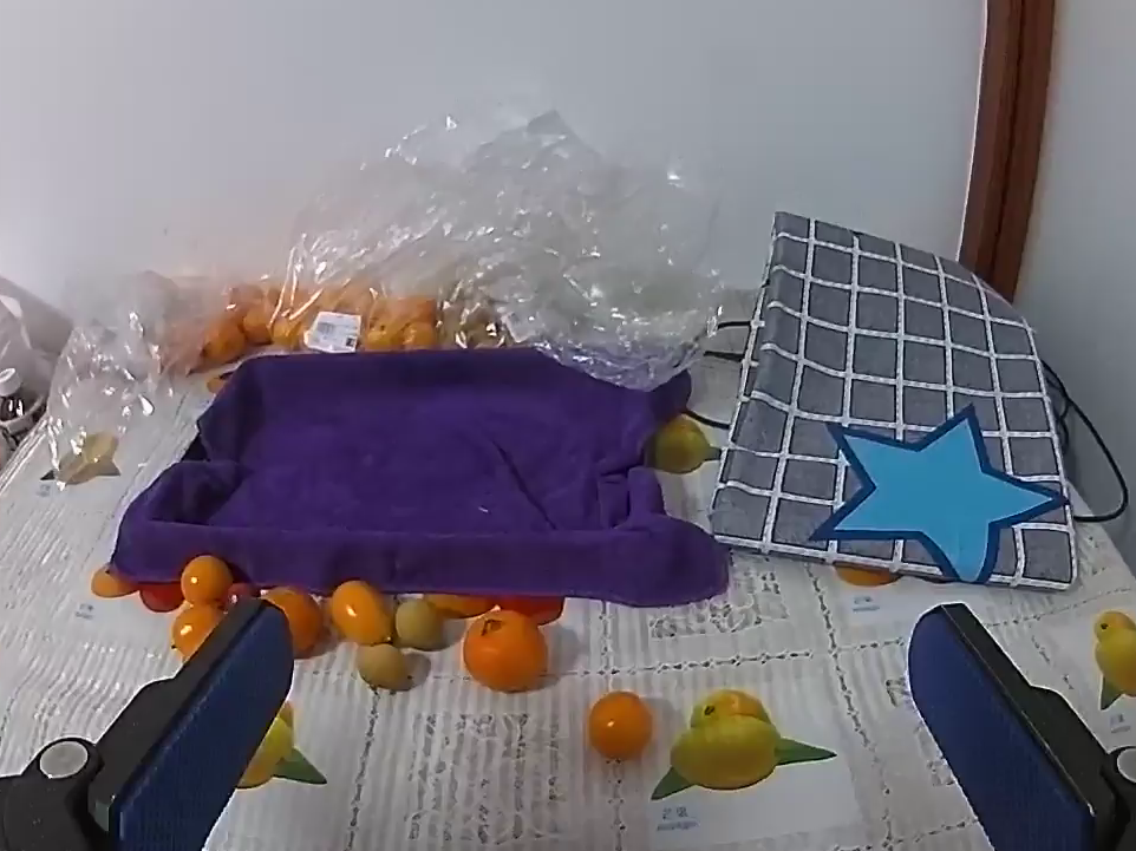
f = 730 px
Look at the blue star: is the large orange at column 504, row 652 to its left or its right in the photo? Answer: left
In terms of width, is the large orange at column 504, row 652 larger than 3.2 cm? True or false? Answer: true
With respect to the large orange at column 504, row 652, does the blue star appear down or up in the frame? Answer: up
